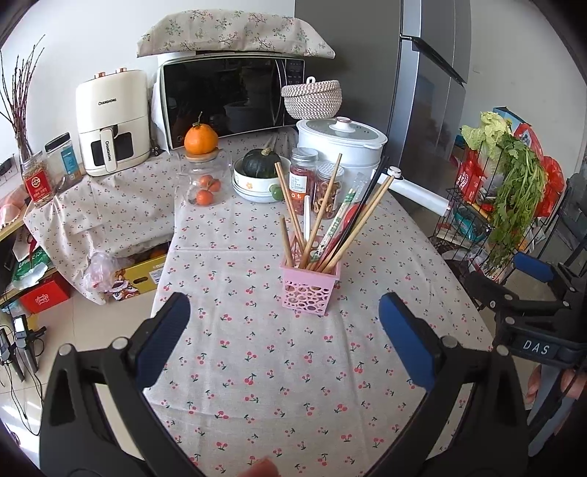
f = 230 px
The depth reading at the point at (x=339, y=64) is 665 mm.
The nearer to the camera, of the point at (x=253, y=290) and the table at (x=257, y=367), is the table at (x=257, y=367).
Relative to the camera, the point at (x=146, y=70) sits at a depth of 451 mm.
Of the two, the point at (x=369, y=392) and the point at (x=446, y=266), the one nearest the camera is the point at (x=369, y=392).
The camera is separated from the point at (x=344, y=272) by 403 mm.
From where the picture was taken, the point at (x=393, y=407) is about 204 mm away.
